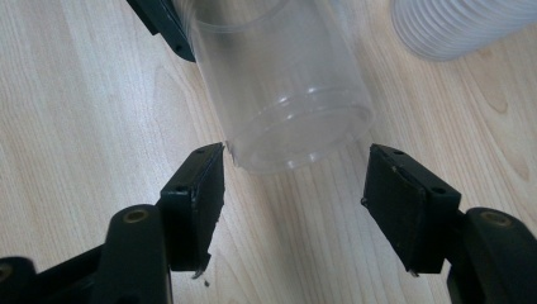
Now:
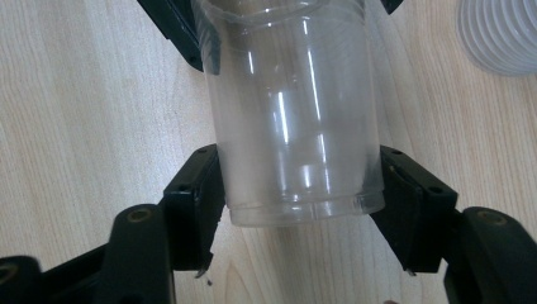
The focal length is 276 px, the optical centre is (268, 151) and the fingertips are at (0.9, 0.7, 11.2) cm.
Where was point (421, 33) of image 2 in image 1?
[362, 32]
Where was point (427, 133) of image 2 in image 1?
[380, 116]
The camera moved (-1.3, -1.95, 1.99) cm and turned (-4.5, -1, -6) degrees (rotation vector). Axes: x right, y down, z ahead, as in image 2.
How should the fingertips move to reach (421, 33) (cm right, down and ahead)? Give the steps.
In image 1: (362, 32)
Lens distortion: small
Corrected for the turn = (362, 32) rotated by (4.5, 1, 6) degrees = (385, 16)
Disparity in x = 385 - 421 = -36 px
Pixels from centre = 385 - 268 = 117 px
Depth = (focal length × move right - pixels from centre × move ahead) / disparity = (276 × (-1.3) - 117 × 1.99) / (-36) = (-358.8 - 232.83) / (-36) = -591.63 / (-36) = 16.4 cm
Right of the camera = (x - centre x) × depth / focal length = (421 - 268) × 16.4 / 276 = 9.1 cm
Down from the camera = (y - centre y) × depth / focal length = (33 - 151) × 16.4 / 276 = -7.0 cm
From the fingertips = (right, down, depth) - fingertips = (9.1, -7.0, 16.4) - (0.9, 0.7, 11.2) = (8.2, -7.7, 5.2) cm
Is that point where the fingertips would close? no
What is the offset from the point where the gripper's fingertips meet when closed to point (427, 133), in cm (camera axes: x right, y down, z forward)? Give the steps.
In image 1: (380, 116)
Lens distortion: small
Corrected for the turn = (380, 116) rotated by (4.5, 1, 6) degrees = (391, 106)
Disparity in x = 391 - 427 = -36 px
Pixels from centre = 391 - 268 = 123 px
Depth = (focal length × move right - pixels from centre × move ahead) / disparity = (276 × (-1.3) - 123 × 1.99) / (-36) = (-358.8 - 244.77) / (-36) = -603.57 / (-36) = 16.8 cm
Right of the camera = (x - centre x) × depth / focal length = (427 - 268) × 16.8 / 276 = 9.7 cm
Down from the camera = (y - centre y) × depth / focal length = (133 - 151) × 16.8 / 276 = -1.1 cm
From the fingertips = (right, down, depth) - fingertips = (9.7, -1.1, 16.8) - (0.9, 0.7, 11.2) = (8.8, -1.8, 5.6) cm
Is that point where the fingertips would close? no
